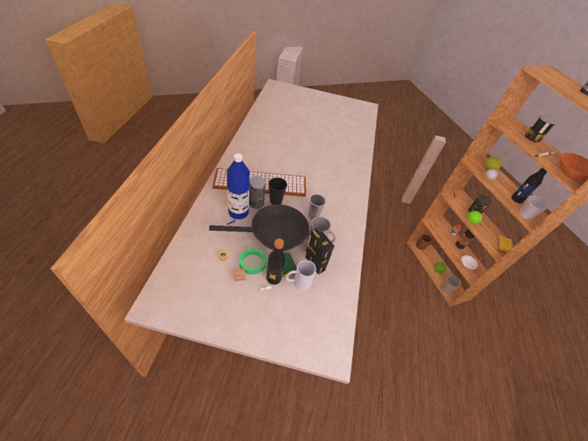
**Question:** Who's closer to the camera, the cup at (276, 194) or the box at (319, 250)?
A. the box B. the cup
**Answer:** A

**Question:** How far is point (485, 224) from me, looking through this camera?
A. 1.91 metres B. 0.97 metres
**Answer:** A

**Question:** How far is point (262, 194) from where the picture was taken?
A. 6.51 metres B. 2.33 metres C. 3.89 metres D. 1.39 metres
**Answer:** D

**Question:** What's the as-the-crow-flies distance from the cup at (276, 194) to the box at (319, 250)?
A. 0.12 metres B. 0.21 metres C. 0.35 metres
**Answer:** C

